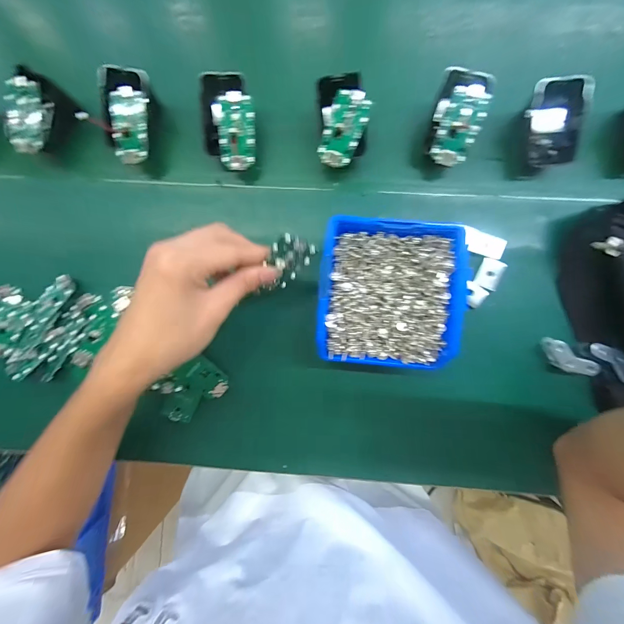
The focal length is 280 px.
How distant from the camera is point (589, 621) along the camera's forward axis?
178 mm

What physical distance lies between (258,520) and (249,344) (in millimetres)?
187

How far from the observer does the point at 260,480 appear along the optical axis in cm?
34.3

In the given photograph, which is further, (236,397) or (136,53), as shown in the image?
(136,53)

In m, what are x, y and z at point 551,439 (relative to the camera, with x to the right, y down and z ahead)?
(0.238, 0.127, 0.282)

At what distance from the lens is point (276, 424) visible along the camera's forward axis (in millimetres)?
305

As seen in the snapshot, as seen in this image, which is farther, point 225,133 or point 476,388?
point 476,388

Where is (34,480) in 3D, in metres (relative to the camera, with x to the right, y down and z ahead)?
(-0.208, 0.127, 0.213)

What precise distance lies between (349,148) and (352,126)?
1.8 centimetres

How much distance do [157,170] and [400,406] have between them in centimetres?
104.9

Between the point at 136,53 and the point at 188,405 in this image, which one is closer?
the point at 188,405

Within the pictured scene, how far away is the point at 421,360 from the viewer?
0.808 feet

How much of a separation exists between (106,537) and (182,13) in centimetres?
146.4

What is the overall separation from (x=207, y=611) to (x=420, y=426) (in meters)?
0.248

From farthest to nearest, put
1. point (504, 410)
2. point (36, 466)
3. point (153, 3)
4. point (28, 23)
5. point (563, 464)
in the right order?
point (153, 3) > point (28, 23) > point (504, 410) > point (563, 464) > point (36, 466)

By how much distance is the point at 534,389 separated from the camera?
0.975 ft

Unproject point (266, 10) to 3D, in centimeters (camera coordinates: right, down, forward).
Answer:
(-15.7, -103.0, 97.3)

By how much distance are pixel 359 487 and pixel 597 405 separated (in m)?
0.264

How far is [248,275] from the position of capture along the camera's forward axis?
0.715 feet

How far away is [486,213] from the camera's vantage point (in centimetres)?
30.7

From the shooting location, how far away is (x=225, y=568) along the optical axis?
8.91 inches

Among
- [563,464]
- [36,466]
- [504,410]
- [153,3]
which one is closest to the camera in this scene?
[36,466]

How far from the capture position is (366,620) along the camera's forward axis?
17.7cm
